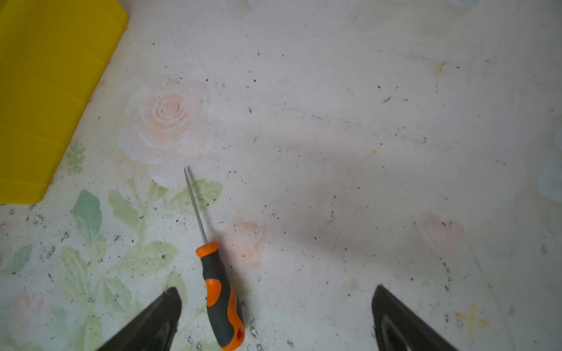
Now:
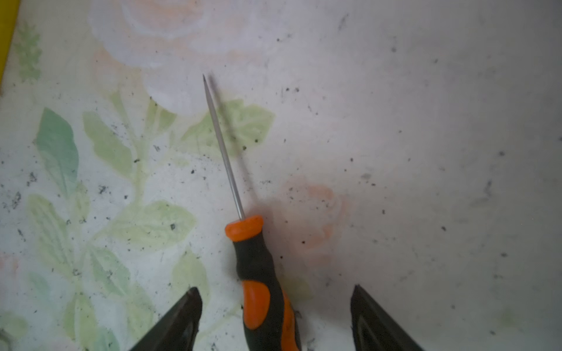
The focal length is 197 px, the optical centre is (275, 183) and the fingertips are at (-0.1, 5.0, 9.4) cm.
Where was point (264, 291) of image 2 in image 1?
[217, 283]
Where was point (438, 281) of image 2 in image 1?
[317, 268]
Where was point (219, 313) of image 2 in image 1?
[193, 312]
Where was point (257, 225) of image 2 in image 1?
[214, 246]
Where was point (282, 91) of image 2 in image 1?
[227, 172]
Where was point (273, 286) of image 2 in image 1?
[224, 281]
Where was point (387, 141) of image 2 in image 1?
[282, 195]
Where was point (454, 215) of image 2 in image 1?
[319, 230]
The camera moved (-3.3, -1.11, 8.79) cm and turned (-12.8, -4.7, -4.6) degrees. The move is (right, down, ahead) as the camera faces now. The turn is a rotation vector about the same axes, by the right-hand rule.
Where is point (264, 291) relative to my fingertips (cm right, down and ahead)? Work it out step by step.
Match in image 1: (217, 283)
Lens distortion: small
With the camera's turn undone = (217, 283) rotated by (12.8, 4.7, 4.6) degrees = (233, 227)
Parallax in y = 227 − 291 = -64 px
Pixels from centre = 227 − 183 = 44 px
Depth = (focal length × move down − pixels from centre × move ahead) ÷ parallax = (197 × (-1.11) − 44 × 8.79) ÷ (-64) = (-218.67 − 386.76) ÷ (-64) = -605.43 ÷ (-64) = 9.5 cm
Right of the camera ≈ -0.5 cm
Down from the camera ≈ 4.8 cm
From the fingertips = (right, down, depth) − fingertips = (-0.5, 4.8, 9.5) − (-0.1, 5.0, 9.4) = (-0.4, -0.2, 0.1) cm
Between the fingers? yes
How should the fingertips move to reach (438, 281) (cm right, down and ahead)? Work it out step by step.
Match in image 1: (317, 268)
Lens distortion: small
With the camera's turn undone = (317, 268) rotated by (12.8, 4.7, 4.6) degrees = (326, 224)
Parallax in x = 326 − 438 = -112 px
Pixels from centre = 326 − 275 = 51 px
Depth = (focal length × move right − pixels from centre × move ahead) ÷ parallax = (197 × (-3.3) − 51 × 8.79) ÷ (-112) = (-650.1 − 448.29) ÷ (-112) = -1098.39 ÷ (-112) = 9.8 cm
Right of the camera ≈ 8.2 cm
Down from the camera ≈ 4.5 cm
From the fingertips = (right, down, depth) − fingertips = (8.2, 4.5, 9.8) − (-0.1, 5.0, 9.4) = (8.3, -0.5, 0.4) cm
Between the fingers? no
